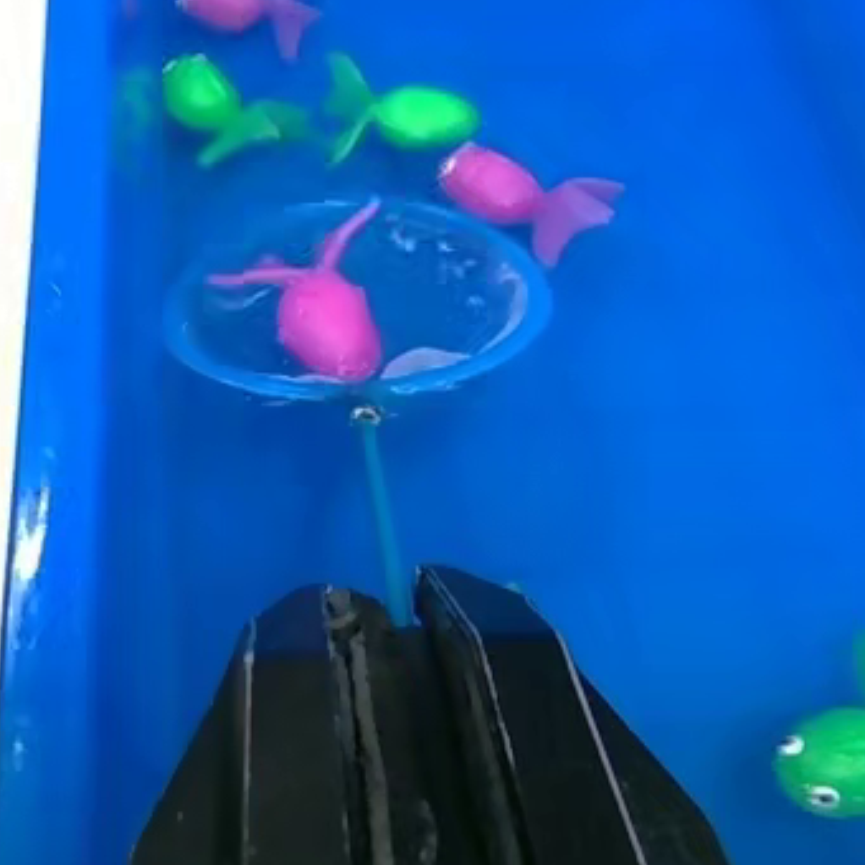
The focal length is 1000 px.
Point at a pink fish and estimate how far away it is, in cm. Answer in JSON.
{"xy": [485, 183], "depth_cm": 20.9}
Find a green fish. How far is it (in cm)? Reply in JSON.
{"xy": [845, 762], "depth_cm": 15.0}
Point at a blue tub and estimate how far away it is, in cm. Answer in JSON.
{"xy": [835, 102], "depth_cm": 22.7}
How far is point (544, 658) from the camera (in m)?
0.071
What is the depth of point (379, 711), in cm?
7.0
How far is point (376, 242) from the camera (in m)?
0.196
